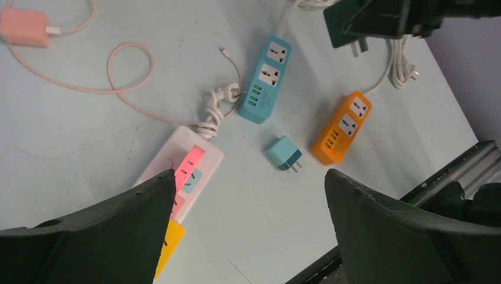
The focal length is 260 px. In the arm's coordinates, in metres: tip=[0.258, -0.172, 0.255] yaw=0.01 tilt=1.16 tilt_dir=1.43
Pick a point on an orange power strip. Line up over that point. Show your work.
Orange power strip: at (331, 145)
Where the gripper would land: (198, 196)
Gap right in the image ≈ 0.224 m
Gap up in the image ≈ 0.091 m
Image right, in the arm's axes = (cos(yaw), sin(yaw)) = (cos(0.01), sin(0.01)) = (1.000, 0.010)
Image up, in the arm's axes = (-sin(yaw), cos(yaw)) = (-0.010, 1.000)
Move = gap right × image right + gap up × image up = 0.224 × (1.000, 0.010) + 0.091 × (-0.010, 1.000) = (0.223, 0.093) m
Goal = tip + move = (0.258, -0.172) + (0.223, 0.093) = (0.481, -0.079) m
Distance to move = √(0.223² + 0.093²) = 0.242 m
Lined up before moving (within 0.02 m)? 0.242 ≥ 0.02, so no
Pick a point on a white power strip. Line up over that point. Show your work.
White power strip: at (168, 160)
Where the gripper would land: (198, 196)
Gap right in the image ≈ -0.044 m
Gap up in the image ≈ 0.047 m
Image right, in the arm's axes = (cos(yaw), sin(yaw)) = (cos(0.01), sin(0.01)) = (1.000, 0.010)
Image up, in the arm's axes = (-sin(yaw), cos(yaw)) = (-0.010, 1.000)
Move = gap right × image right + gap up × image up = -0.044 × (1.000, 0.010) + 0.047 × (-0.010, 1.000) = (-0.044, 0.047) m
Goal = tip + move = (0.258, -0.172) + (-0.044, 0.047) = (0.214, -0.125) m
Distance to move = √((-0.044)² + 0.047²) = 0.064 m
Lined up before moving (within 0.02 m)? 0.064 ≥ 0.02, so no
